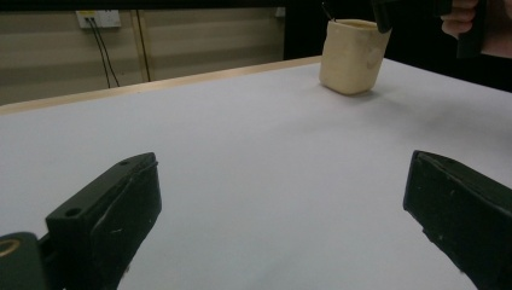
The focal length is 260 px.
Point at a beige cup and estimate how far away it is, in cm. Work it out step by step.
Position in the image: (356, 44)
Edge pixels: (324, 51), (380, 62)
Size in pixels = sqrt((380 - 324)^2 + (62 - 51)^2) = 57 px
Physical size: about 9.5 cm
Depth = focal length * physical size / size in pixels = 260 * 9.5 / 57 = 43.3 cm
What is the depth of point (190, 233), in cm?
20.3
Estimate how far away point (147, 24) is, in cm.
136.6
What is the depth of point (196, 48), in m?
1.585
